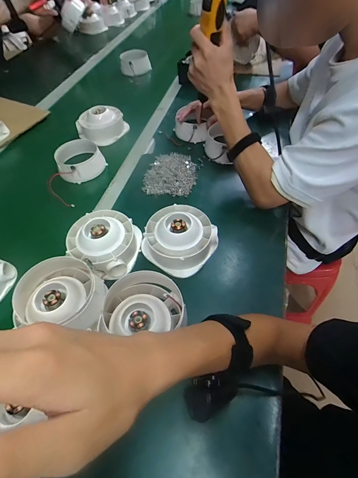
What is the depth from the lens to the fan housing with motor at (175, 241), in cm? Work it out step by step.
Opposite edges: (149, 218), (208, 259)
True size parallel to the image plane ≈ 14.3 cm
Size in the image = sqrt((208 - 149)^2 + (259 - 218)^2) = 72 px
Focal length ≈ 250 px
Depth = focal length * true size / size in the image = 250 * 14.3 / 72 = 49.7 cm
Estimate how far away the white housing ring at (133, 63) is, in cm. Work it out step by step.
Opposite edges: (120, 63), (150, 63)
True size parallel to the image plane ≈ 12.6 cm
Size in the image = 150 - 120 = 30 px
Depth = focal length * true size / size in the image = 250 * 12.6 / 30 = 105.0 cm
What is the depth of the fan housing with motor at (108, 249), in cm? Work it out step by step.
Opposite edges: (73, 224), (133, 266)
True size parallel to the image plane ≈ 14.6 cm
Size in the image = sqrt((133 - 73)^2 + (266 - 224)^2) = 73 px
Depth = focal length * true size / size in the image = 250 * 14.6 / 73 = 50.0 cm
